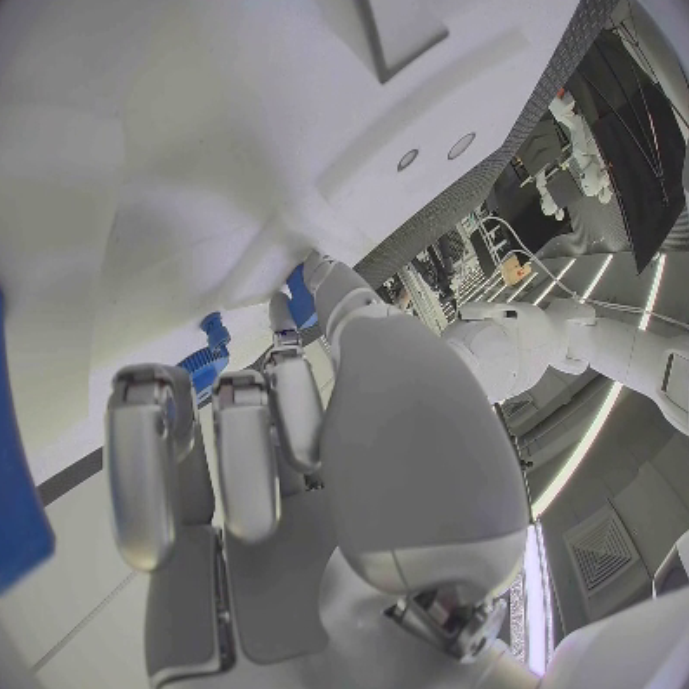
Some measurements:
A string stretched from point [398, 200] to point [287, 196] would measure 9.8 cm.
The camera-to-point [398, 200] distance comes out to 15.1 cm.
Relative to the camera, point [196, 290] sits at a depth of 9.0 cm.
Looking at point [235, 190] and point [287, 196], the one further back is point [287, 196].
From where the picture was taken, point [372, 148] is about 8.4 cm away.
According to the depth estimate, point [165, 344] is 10.4 cm from the camera.
